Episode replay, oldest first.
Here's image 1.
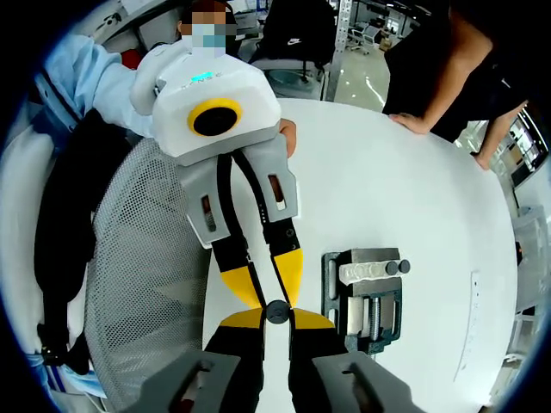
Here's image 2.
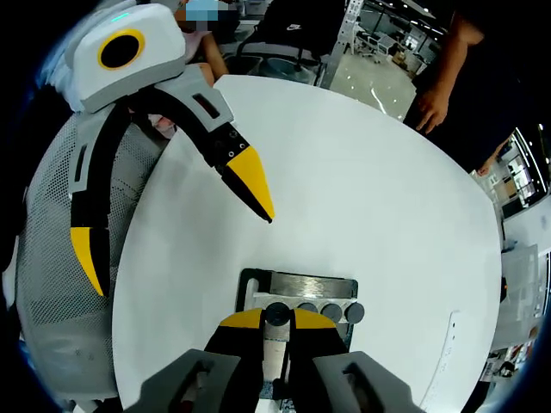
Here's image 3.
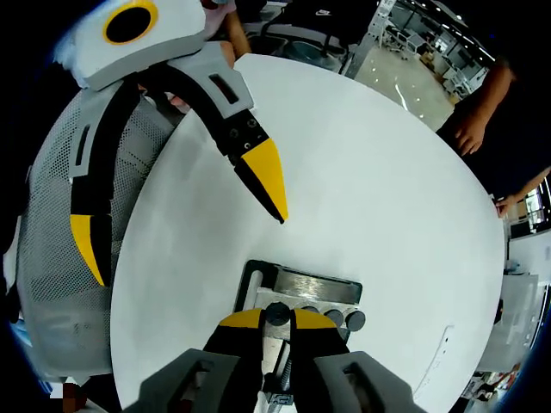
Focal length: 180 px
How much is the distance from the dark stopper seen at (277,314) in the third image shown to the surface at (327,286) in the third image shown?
roughly 5.7cm
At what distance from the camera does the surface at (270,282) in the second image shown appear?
roughly 15.0cm
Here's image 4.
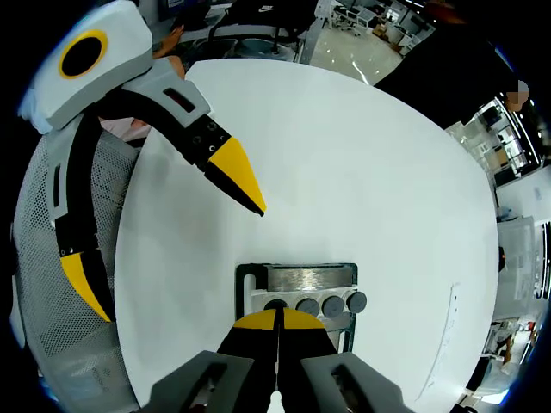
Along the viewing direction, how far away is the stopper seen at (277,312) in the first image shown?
roughly 11.6cm
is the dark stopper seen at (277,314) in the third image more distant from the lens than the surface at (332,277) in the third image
no
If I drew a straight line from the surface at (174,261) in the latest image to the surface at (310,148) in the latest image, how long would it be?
roughly 22.0cm
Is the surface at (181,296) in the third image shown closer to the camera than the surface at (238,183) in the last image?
no
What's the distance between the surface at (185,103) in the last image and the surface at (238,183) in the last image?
roughly 6.1cm
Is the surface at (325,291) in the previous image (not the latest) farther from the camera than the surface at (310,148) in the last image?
no
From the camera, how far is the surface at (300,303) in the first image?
roughly 23.8cm
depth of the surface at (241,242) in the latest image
roughly 19.2cm
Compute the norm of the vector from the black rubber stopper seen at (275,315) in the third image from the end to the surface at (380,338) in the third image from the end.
roughly 18.3cm
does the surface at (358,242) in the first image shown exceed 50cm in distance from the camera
no
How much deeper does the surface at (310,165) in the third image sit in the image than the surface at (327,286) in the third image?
roughly 7.2cm
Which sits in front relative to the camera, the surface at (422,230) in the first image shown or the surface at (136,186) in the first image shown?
the surface at (136,186) in the first image shown
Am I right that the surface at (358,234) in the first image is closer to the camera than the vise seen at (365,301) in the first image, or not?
no
